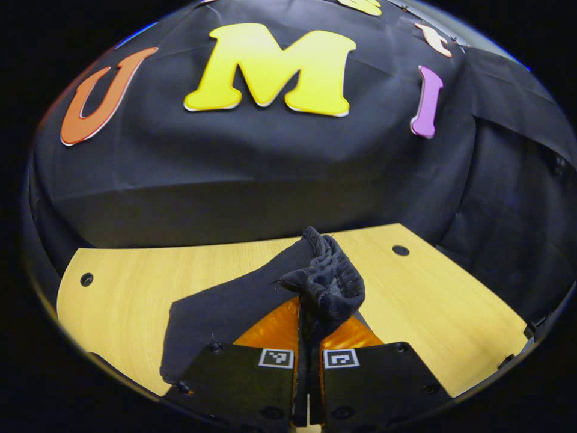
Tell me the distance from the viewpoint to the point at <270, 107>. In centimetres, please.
~29.7 centimetres
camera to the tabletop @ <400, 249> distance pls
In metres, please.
~0.405 metres
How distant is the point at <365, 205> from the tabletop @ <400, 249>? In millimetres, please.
~162 millimetres
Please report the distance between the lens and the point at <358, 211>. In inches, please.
~19.1 inches
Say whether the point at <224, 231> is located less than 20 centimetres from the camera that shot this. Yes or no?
no
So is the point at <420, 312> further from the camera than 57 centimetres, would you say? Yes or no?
no
